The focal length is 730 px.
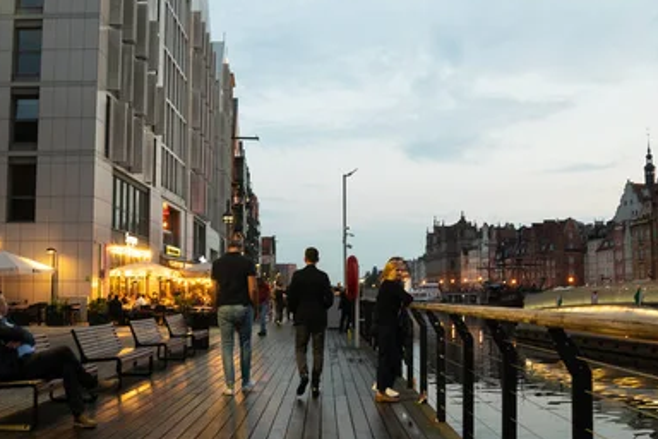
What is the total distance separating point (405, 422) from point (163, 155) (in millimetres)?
38132

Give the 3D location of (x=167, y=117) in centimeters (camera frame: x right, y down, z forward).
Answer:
(-984, -618, 4471)

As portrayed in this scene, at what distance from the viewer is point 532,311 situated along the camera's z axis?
467 centimetres

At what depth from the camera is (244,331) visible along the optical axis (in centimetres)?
955

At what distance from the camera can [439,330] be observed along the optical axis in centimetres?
805

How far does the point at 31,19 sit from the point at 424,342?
92.2 feet

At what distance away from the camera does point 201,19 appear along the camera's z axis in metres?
57.3

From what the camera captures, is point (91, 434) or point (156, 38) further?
point (156, 38)

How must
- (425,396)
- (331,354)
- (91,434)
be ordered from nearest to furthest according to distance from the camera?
(91,434) → (425,396) → (331,354)

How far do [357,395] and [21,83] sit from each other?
2690cm

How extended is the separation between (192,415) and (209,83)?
2259 inches

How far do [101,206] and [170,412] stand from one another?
25.2 m

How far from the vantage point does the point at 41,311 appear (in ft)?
90.9

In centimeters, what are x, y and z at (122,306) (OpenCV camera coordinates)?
(-777, 326, 2750)

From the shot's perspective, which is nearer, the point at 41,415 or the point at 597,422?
the point at 41,415

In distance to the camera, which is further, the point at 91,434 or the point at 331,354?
the point at 331,354

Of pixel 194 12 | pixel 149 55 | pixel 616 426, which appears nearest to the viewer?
pixel 616 426

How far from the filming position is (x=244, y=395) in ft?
32.0

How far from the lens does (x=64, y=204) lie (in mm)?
30741

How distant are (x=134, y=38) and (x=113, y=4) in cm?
229

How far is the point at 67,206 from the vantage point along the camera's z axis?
1210 inches

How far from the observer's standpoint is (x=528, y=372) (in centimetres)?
2124

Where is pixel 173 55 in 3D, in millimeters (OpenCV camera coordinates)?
(-9754, -10273, 46373)
